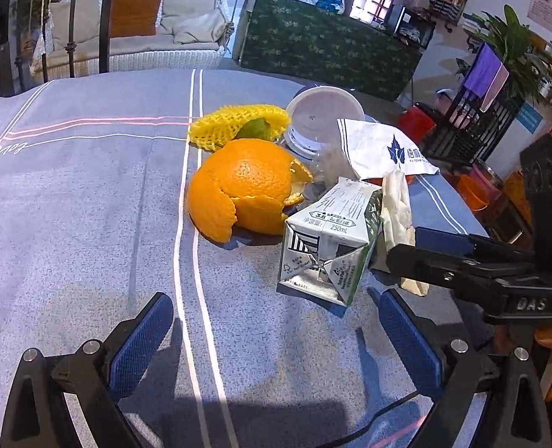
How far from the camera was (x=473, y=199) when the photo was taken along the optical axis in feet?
4.514

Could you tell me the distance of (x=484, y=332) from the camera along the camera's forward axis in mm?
165

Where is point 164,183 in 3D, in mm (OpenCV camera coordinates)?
(-95, -34, 203)

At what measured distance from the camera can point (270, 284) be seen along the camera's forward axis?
167 mm

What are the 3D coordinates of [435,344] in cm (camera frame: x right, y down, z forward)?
(5.2, 4.0, 6.5)

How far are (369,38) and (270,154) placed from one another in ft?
8.672

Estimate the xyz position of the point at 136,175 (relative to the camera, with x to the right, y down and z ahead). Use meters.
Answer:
(-0.123, -0.042, 0.200)

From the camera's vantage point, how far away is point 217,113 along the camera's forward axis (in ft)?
0.794

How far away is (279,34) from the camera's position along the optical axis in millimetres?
1759

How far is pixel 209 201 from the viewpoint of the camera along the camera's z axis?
17.1 centimetres

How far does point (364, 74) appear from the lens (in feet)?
7.278

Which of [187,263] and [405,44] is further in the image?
[405,44]

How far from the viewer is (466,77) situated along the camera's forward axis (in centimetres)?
99.5

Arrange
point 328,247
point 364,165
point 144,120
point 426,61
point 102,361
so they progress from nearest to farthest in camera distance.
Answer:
point 102,361
point 328,247
point 364,165
point 144,120
point 426,61

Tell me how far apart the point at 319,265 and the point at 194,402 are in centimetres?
10.4

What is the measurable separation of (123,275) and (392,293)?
0.154 meters

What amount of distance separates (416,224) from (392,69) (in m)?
2.818

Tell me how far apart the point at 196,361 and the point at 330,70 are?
2591mm

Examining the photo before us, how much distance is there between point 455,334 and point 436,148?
1.745 m

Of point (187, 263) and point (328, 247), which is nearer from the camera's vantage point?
point (328, 247)

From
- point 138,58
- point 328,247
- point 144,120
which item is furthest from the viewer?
point 138,58

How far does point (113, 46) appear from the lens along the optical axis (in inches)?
36.37

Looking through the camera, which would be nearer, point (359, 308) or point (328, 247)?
point (328, 247)
